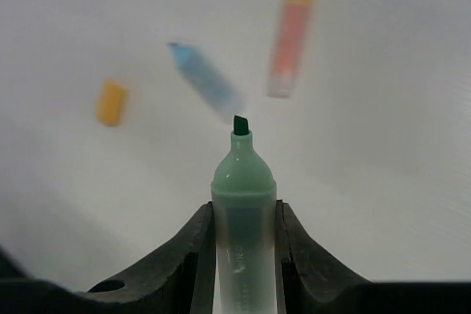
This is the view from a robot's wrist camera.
Measured horizontally, which is nearer the right border of the photo: the orange marker at (298, 1) or the blue marker at (212, 85)? The orange marker
If the robot clears objects from right to left in the image, which does it pick first, the orange marker at (298, 1) or the blue marker at (212, 85)? The orange marker
Dragging both straight at the camera, does the blue marker at (212, 85) reach it after the green-capped marker at (242, 185)? Yes
If pixels are streamed from the bottom row upward, does the green-capped marker at (242, 185) arrive before the orange marker at (298, 1)? Yes
Reading the picture upward from its lower edge, which comes last, the blue marker at (212, 85) or the orange marker at (298, 1)? The orange marker
